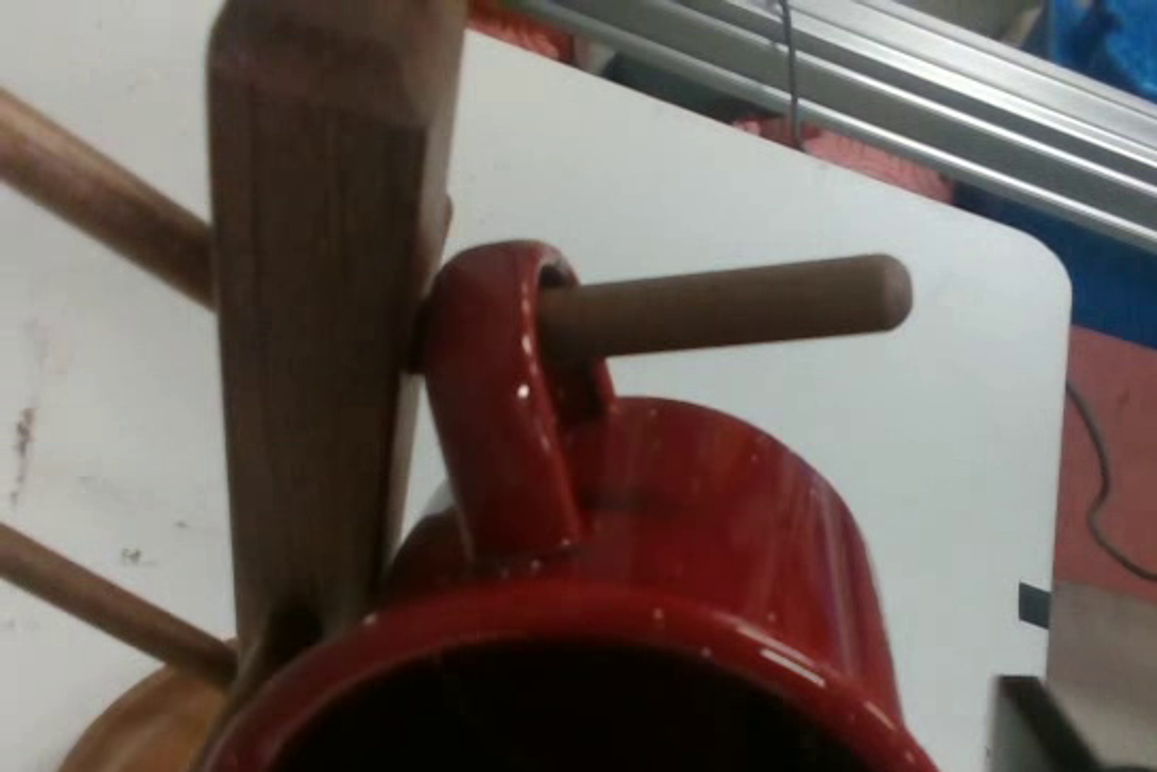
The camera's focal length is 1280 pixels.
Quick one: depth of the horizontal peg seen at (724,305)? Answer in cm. 15.4 cm
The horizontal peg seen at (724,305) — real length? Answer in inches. 1.8 in
